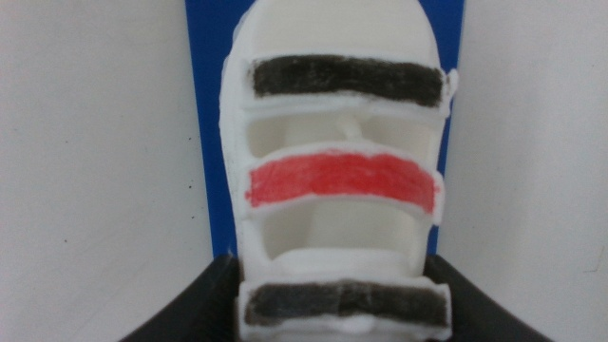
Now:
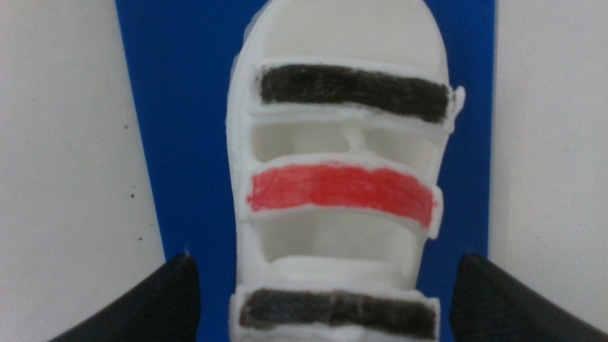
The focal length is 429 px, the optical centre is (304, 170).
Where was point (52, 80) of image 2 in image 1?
[143, 105]
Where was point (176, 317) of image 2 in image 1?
on the gripper
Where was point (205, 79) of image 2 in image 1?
hidden
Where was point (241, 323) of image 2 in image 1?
moved
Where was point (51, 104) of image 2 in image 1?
[140, 122]
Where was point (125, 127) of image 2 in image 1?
[194, 142]
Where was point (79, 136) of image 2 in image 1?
[159, 146]
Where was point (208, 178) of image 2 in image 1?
hidden
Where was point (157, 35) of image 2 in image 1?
hidden
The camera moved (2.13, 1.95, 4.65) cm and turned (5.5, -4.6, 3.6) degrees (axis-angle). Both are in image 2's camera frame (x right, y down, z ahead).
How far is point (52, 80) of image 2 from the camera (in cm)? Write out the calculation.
Match in image 1: (143, 105)
Lens distortion: small
Corrected for the turn = (143, 105) rotated by (-5.5, 4.6, -3.6) degrees = (180, 157)
Parallax in x = 180 − 52 = 128 px
Pixels from centre = 180 − 304 = -124 px
Depth = (focal length × move right − pixels from centre × move ahead) ÷ parallax = (429 × 2.13 − (-124) × 4.65) ÷ 128 = (913.77 − (-576.6)) ÷ 128 = 1490.37 ÷ 128 = 11.6 cm
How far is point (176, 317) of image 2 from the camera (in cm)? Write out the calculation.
Match in image 1: it moves with the camera, so can't triangulate
Depth ≈ 9.8 cm
